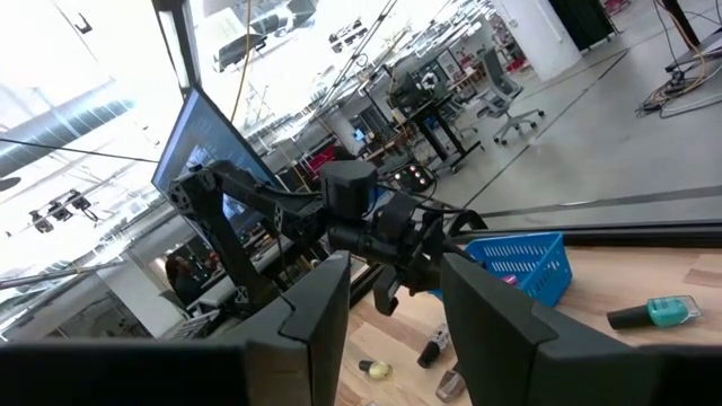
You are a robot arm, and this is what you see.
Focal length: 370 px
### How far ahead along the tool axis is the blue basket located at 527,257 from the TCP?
32.1 cm

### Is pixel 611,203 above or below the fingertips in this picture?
Above

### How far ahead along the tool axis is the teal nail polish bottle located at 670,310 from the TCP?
15.5 cm

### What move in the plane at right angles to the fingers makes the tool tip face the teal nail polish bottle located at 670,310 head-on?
Right 24.4 cm; down 13.1 cm

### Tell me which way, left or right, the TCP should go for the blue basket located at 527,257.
Right

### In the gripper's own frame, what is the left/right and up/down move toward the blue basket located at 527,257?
Right 20.1 cm; down 17.3 cm

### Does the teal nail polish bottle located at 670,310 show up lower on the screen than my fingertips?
Yes

